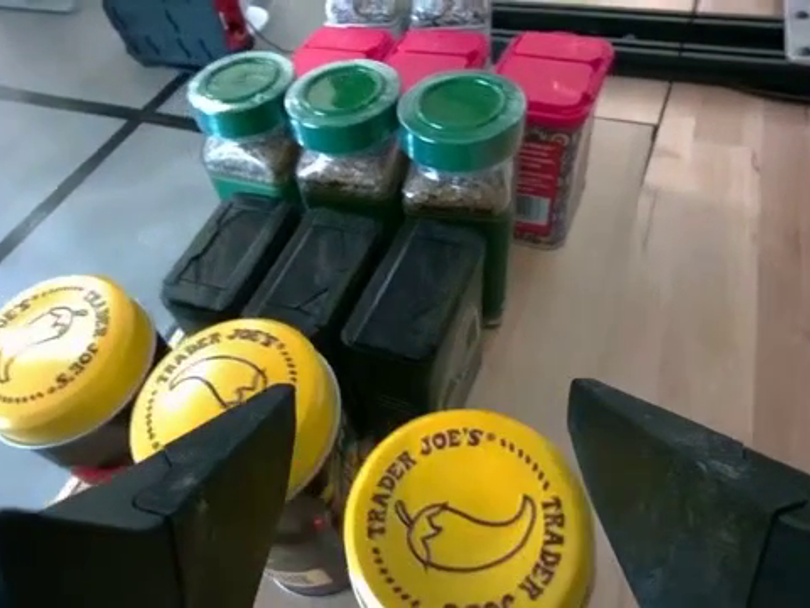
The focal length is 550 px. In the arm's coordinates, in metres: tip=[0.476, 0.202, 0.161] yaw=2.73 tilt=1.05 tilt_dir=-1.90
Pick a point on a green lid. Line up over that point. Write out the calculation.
Green lid: at (466, 107)
Spot straight below the gripper: (437, 417)
Gap right in the image ≈ 0.017 m
Gap up in the image ≈ 0.121 m
Image right, in the arm's axes = (cos(yaw), sin(yaw)) = (cos(2.73), sin(2.73)) = (-0.916, 0.400)
Image up, in the arm's axes = (-sin(yaw), cos(yaw)) = (-0.400, -0.916)
Move = gap right × image right + gap up × image up = 0.017 × (-0.916, 0.400) + 0.121 × (-0.400, -0.916) = (-0.064, -0.104) m
Goal = tip + move = (0.476, 0.202) + (-0.064, -0.104) = (0.412, 0.098) m
Length of the move = √((-0.064)² + (-0.104)²) = 0.122 m
Lined up before the move (within 0.02 m)? 0.122 ≥ 0.02, so no
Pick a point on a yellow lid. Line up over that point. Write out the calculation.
Yellow lid: at (61, 352)
Spot straight below the gripper: (437, 417)
Gap right in the image ≈ -0.099 m
Gap up in the image ≈ 0.029 m
Image right, in the arm's axes = (cos(yaw), sin(yaw)) = (cos(2.73), sin(2.73)) = (-0.916, 0.400)
Image up, in the arm's axes = (-sin(yaw), cos(yaw)) = (-0.400, -0.916)
Move = gap right × image right + gap up × image up = -0.099 × (-0.916, 0.400) + 0.029 × (-0.400, -0.916) = (0.079, -0.066) m
Goal = tip + move = (0.476, 0.202) + (0.079, -0.066) = (0.555, 0.136) m
Length of the move = √(0.079² + (-0.066)²) = 0.103 m
Lined up before the move (within 0.02 m)? 0.103 ≥ 0.02, so no
